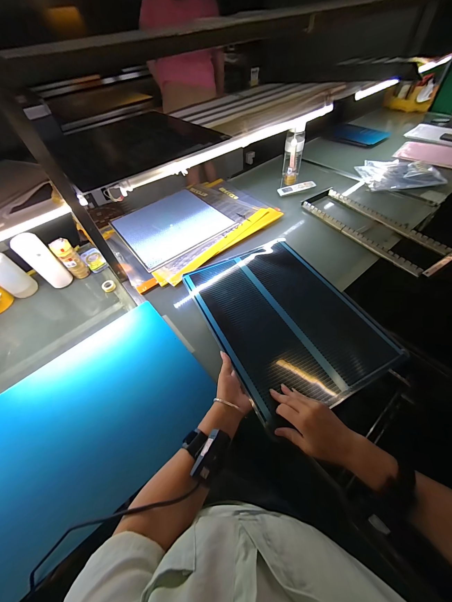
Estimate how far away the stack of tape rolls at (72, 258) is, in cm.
72.9
